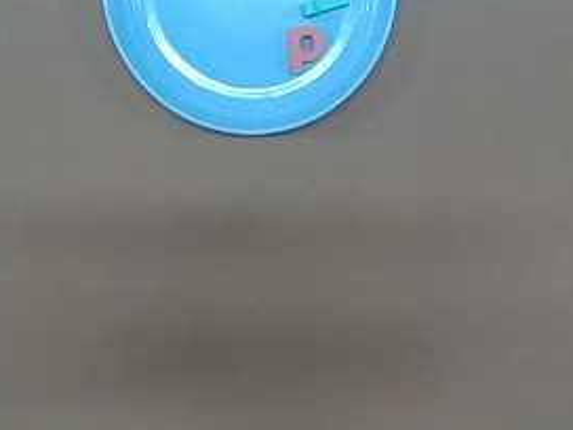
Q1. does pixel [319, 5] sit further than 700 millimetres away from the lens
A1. no

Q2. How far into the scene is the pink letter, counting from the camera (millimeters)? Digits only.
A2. 581

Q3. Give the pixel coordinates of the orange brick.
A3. not in the image

